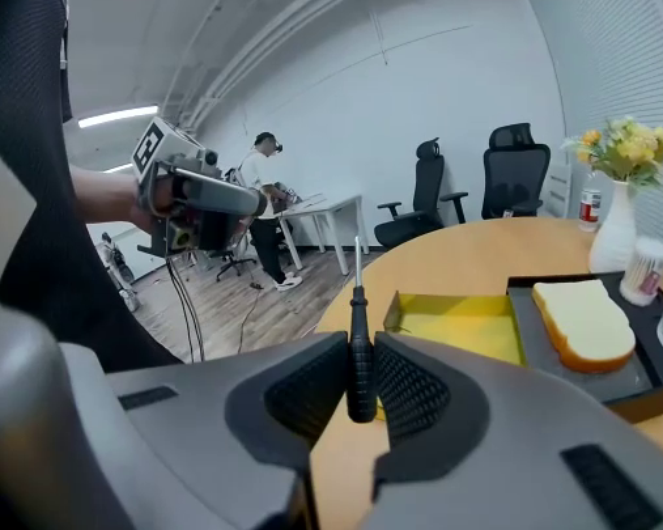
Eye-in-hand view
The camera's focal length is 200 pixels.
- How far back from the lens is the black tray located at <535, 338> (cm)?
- 15.0 centimeters or so.
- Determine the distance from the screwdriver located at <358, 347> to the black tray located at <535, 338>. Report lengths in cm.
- My estimate is 21.9 centimeters.
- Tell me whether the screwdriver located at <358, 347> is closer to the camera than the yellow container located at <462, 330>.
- Yes
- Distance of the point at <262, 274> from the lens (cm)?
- The depth is 285.4 centimeters.
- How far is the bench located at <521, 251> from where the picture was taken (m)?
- Approximately 0.369 meters.
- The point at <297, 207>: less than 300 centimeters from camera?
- Yes
